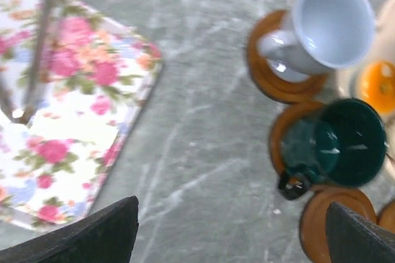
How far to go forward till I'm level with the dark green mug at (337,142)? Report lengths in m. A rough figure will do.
Looks like 0.19 m.
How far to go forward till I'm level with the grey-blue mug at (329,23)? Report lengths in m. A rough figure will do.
Looks like 0.25 m.
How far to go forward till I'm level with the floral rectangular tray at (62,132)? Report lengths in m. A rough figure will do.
Looks like 0.14 m.
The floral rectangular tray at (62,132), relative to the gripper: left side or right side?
Should be left.
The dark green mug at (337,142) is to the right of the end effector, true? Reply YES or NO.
YES.
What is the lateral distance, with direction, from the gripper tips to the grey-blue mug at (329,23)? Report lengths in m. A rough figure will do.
Probably 0.09 m right.
